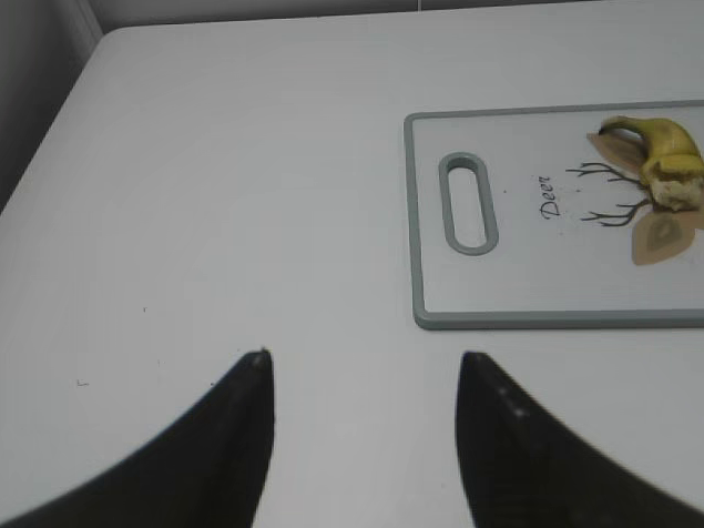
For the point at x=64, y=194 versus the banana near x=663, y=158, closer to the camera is the banana near x=663, y=158.
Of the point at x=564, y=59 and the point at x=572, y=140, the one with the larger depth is the point at x=564, y=59.
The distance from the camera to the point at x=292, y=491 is 12.7 inches.
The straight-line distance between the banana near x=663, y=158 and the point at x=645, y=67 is 6.2 inches.
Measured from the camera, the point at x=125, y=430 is 13.9 inches away.
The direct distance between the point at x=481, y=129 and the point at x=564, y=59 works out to 5.4 inches.
